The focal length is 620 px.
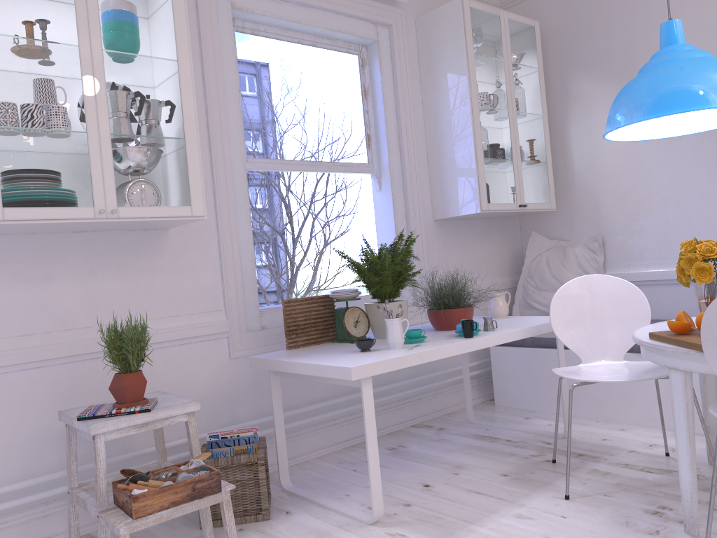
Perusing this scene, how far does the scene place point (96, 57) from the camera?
2335 mm

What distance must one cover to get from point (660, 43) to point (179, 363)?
2455 millimetres

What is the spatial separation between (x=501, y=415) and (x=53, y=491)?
8.03 ft

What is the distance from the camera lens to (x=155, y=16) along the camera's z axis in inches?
98.1

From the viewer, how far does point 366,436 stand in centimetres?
232

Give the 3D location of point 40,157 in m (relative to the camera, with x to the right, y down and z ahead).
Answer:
(-1.12, -0.39, 2.19)

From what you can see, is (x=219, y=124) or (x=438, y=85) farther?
(x=438, y=85)

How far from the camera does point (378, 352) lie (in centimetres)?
257

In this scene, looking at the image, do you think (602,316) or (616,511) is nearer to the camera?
(616,511)

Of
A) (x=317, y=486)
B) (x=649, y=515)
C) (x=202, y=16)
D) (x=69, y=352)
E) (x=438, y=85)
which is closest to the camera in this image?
(x=649, y=515)

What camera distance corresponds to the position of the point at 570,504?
237 centimetres

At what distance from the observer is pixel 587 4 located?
163 inches

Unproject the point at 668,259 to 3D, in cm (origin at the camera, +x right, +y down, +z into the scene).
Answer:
(192, -6, 385)

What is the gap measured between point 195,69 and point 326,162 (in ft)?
3.15

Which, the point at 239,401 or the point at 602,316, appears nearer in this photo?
the point at 602,316

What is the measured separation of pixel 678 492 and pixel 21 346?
104 inches

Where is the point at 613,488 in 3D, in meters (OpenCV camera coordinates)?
(1.02, 0.88, 2.48)

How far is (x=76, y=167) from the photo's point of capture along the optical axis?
2266mm

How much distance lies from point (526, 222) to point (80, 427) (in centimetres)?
343

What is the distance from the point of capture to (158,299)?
284 cm

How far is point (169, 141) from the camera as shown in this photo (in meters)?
2.50

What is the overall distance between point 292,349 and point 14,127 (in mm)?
1454

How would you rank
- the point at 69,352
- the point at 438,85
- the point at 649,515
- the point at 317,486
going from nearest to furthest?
the point at 649,515, the point at 69,352, the point at 317,486, the point at 438,85
